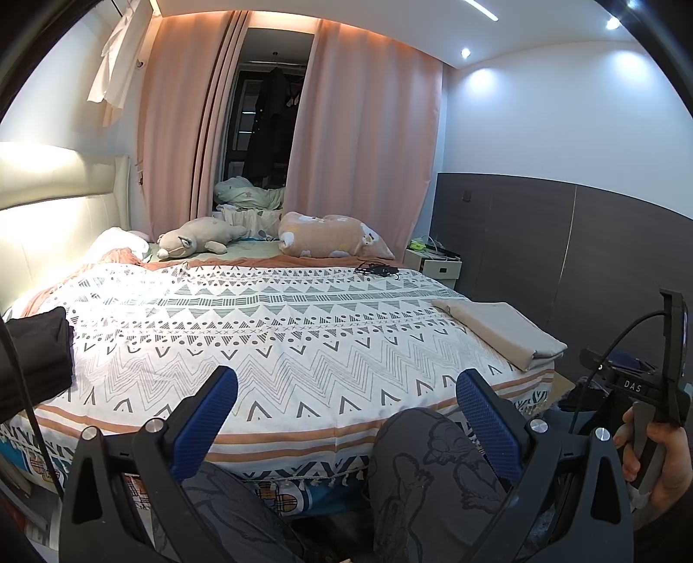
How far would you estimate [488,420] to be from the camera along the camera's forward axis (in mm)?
84

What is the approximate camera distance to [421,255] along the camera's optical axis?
6.186ft

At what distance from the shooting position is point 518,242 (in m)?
1.496

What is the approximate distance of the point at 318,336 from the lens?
0.649 m

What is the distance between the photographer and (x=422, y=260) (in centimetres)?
185.1

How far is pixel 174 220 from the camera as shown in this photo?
1533 mm

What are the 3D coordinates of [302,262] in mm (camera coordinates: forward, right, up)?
(1241, -201, 147)

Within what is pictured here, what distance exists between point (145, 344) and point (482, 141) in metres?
2.333

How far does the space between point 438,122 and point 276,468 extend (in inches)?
95.00

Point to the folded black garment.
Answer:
(35, 351)

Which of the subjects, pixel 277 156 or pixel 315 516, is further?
pixel 277 156

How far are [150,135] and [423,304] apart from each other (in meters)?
1.942

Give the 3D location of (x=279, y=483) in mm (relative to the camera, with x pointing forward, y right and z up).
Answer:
(384, -118, -344)

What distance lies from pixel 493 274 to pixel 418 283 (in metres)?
0.920

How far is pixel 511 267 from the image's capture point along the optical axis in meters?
1.564

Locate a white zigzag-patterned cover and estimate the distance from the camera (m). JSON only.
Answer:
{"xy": [269, 329], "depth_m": 0.657}

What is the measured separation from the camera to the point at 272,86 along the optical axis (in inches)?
66.79

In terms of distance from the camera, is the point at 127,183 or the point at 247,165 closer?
the point at 127,183

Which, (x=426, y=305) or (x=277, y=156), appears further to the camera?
(x=277, y=156)
